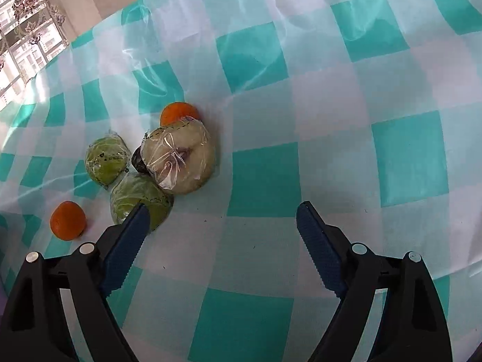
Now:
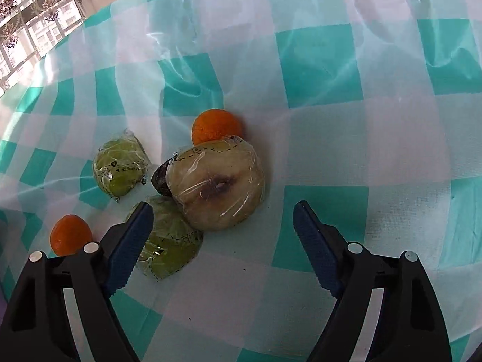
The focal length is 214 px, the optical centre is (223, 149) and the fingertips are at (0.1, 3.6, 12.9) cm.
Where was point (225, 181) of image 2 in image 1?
[184, 151]
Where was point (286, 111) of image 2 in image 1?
[229, 96]
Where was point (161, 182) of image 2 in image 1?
[138, 160]
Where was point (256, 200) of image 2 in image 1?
[210, 165]
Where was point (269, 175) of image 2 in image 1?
[219, 145]
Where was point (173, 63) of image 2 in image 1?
[143, 71]
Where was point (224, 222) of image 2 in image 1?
[187, 186]
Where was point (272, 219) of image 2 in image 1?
[225, 179]
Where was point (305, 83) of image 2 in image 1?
[242, 73]
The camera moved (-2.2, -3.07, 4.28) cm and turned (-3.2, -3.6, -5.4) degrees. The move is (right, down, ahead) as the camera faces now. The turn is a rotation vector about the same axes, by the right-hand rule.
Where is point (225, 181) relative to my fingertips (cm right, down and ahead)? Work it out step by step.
In image 1: (184, 151)
Lens distortion: small
With the camera's turn undone = (184, 151) rotated by (3.2, 3.6, 5.4) degrees = (198, 136)
Parallax in y = 136 - 181 = -45 px
Pixels from centre = 136 - 149 = -13 px
Depth = (focal length * move down - pixels from centre * move ahead) / parallax = (214 * (-3.07) - (-13) * 4.28) / (-45) = (-656.98 - (-55.64)) / (-45) = -601.34 / (-45) = 13.4 cm
Right of the camera = (x - centre x) * depth / focal length = (225 - 223) * 13.4 / 214 = 0.1 cm
Down from the camera = (y - centre y) * depth / focal length = (181 - 149) * 13.4 / 214 = 2.0 cm
From the fingertips = (right, down, depth) - fingertips = (0.1, 2.0, 13.4) - (0.1, 3.6, 12.9) = (0.0, -1.6, 0.5) cm
Would closing now pinch that exact spot? maybe
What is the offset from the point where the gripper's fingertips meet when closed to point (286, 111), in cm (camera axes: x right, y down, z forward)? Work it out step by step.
In image 1: (229, 96)
Lens distortion: small
With the camera's turn undone = (229, 96) rotated by (3.2, 3.6, 5.4) degrees = (248, 84)
Parallax in x = 248 - 286 = -38 px
Pixels from centre = 248 - 223 = 25 px
Depth = (focal length * move right - pixels from centre * move ahead) / parallax = (214 * (-2.2) - 25 * 4.28) / (-38) = (-470.8 - 107) / (-38) = -577.8 / (-38) = 15.2 cm
Right of the camera: about 4.6 cm
Down from the camera: about -2.8 cm
From the fingertips = (right, down, depth) - fingertips = (4.6, -2.8, 15.2) - (0.1, 3.6, 12.9) = (4.5, -6.4, 2.3) cm
Would closing now pinch that exact spot? no
